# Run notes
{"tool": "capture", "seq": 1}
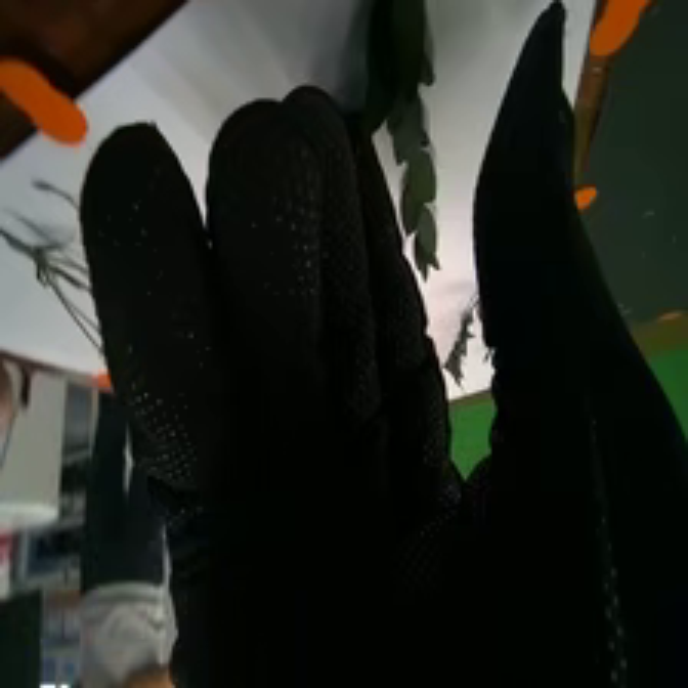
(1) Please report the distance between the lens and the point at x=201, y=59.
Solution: Approximately 102 millimeters.
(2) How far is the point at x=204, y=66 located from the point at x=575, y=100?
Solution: Approximately 132 millimeters.
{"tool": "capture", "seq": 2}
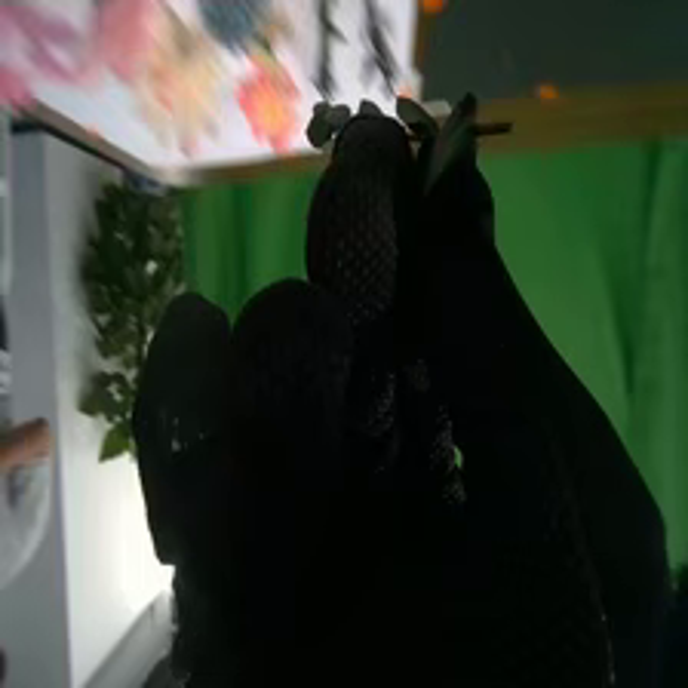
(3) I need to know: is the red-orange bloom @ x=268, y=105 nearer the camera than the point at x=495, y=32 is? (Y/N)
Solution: N.
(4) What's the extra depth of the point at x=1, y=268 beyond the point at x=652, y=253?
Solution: Approximately 984 millimeters.
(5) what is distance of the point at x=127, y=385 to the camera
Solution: Approximately 2819 millimeters.
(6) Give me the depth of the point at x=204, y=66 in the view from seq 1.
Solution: Approximately 104 millimeters.
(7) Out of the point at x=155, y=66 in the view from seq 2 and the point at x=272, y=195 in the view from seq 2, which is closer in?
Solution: The point at x=155, y=66 in the view from seq 2.
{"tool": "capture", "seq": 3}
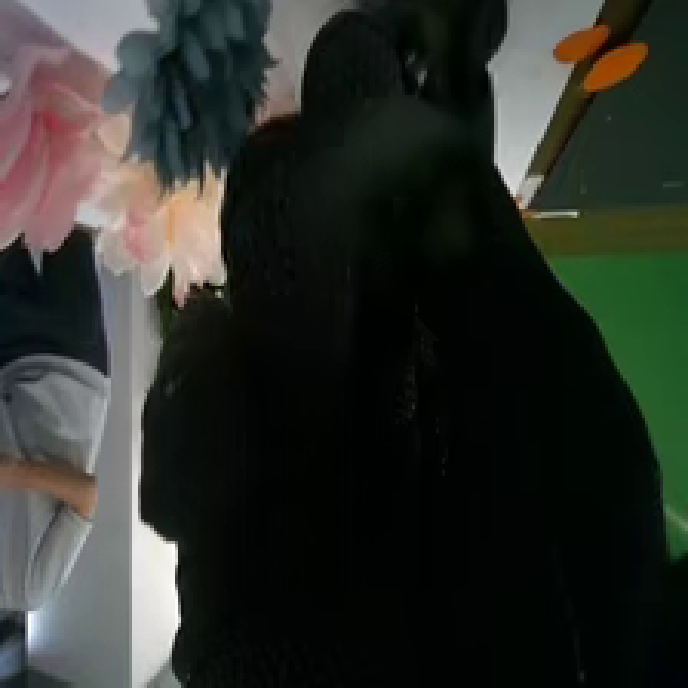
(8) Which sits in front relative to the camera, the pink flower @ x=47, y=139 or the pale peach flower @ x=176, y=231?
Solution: The pink flower.
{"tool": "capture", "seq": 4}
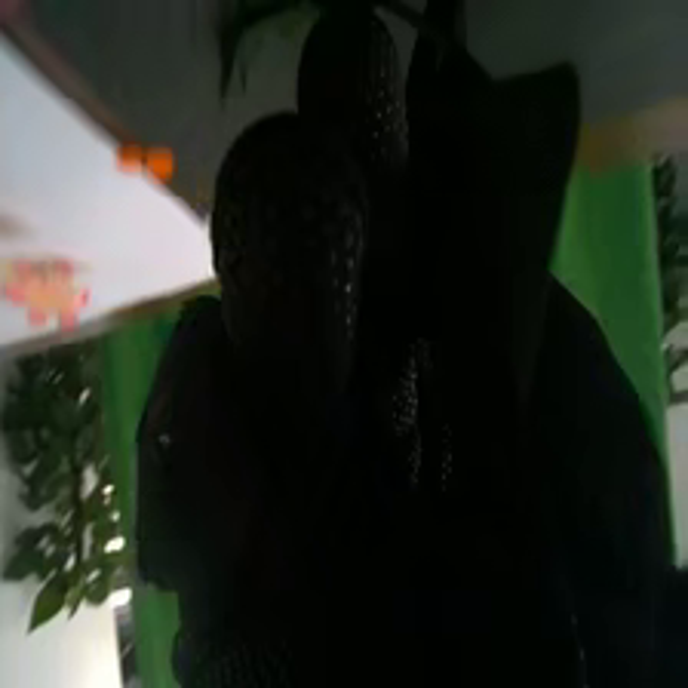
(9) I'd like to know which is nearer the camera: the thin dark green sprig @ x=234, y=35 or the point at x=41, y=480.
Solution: The thin dark green sprig @ x=234, y=35.
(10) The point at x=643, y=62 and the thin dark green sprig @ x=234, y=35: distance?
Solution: Approximately 256 millimeters.
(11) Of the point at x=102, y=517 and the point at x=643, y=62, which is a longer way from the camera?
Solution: The point at x=102, y=517.
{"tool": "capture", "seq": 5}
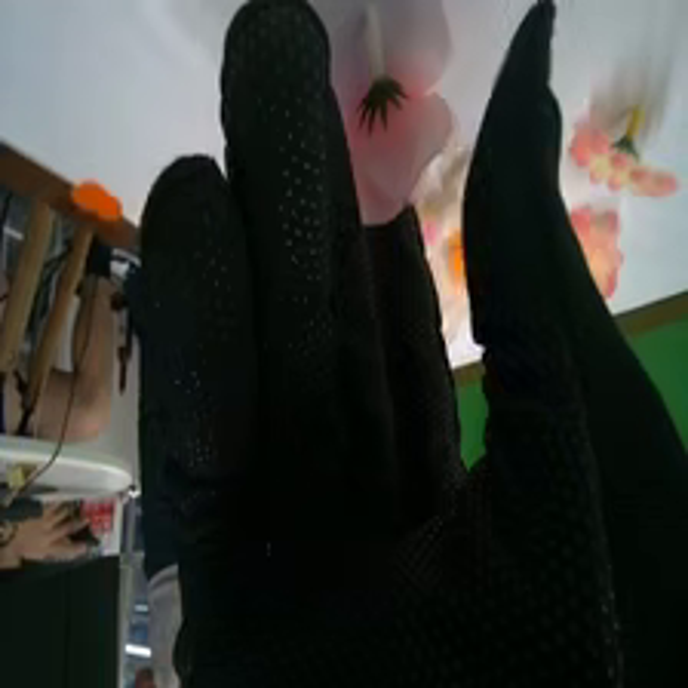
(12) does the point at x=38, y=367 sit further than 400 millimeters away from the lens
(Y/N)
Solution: Y.
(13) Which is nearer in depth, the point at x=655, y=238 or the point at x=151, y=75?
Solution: The point at x=151, y=75.
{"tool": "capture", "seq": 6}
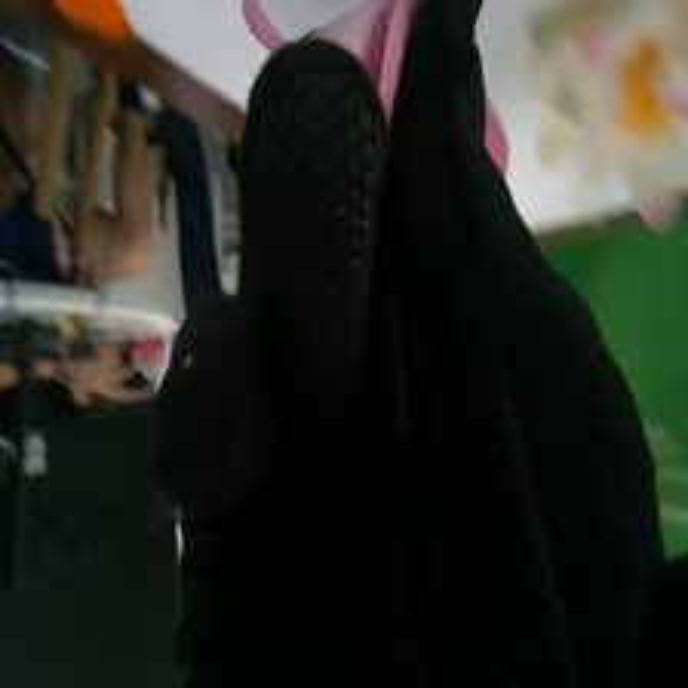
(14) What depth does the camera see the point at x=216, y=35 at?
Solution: Approximately 120 millimeters.
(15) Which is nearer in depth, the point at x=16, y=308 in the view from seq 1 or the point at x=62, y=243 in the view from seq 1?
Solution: The point at x=62, y=243 in the view from seq 1.
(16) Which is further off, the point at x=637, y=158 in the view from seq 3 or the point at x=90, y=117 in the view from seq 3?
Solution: The point at x=637, y=158 in the view from seq 3.
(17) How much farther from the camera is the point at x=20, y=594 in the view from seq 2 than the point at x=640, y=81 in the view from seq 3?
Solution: 2457 millimeters.
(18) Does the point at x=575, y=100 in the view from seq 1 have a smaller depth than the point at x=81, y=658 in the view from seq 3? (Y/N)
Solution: Y.
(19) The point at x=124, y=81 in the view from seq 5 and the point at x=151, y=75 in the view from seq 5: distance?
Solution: Approximately 11 millimeters.
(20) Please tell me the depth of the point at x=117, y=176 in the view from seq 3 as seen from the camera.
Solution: Approximately 140 millimeters.
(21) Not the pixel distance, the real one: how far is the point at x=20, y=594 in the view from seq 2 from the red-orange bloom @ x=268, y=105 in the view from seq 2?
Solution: Approximately 3480 millimeters.
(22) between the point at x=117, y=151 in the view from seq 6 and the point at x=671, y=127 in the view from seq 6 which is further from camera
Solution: The point at x=117, y=151 in the view from seq 6.
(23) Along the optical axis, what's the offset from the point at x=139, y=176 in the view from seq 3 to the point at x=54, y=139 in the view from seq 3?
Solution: Approximately -38 millimeters.
